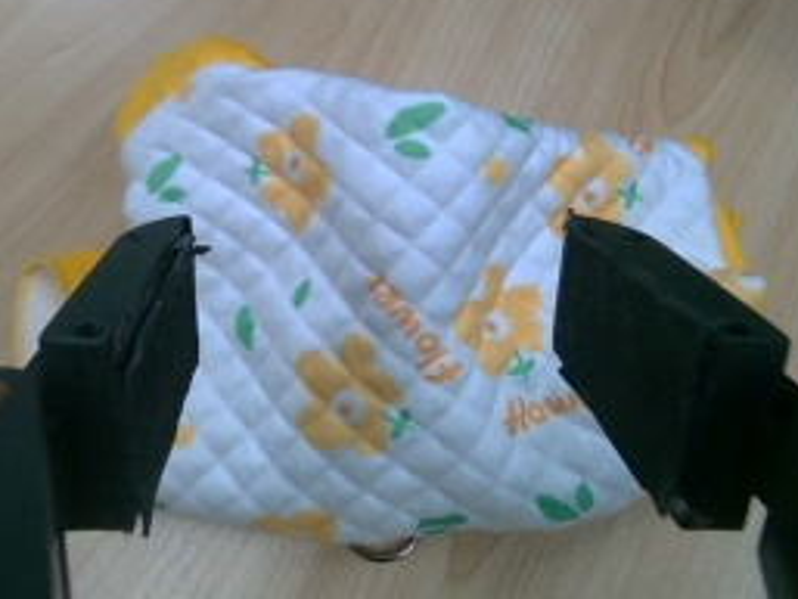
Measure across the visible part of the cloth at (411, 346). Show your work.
Actual size ≈ 11.8 cm
Opposite edges: (369, 549), (462, 102)
Size in the image = √((462 − 369)² + (549 − 102)²) = 457 px
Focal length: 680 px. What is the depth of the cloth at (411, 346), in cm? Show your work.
Distance = focal length × actual size / size in the image = 680 × 11.8 / 457 = 17.6 cm
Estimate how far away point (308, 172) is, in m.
0.18
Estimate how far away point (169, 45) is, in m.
0.28
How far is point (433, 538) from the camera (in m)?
0.20
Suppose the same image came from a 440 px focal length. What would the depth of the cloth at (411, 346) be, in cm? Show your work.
Distance = focal length × actual size / size in the image = 440 × 11.8 / 457 = 11.4 cm
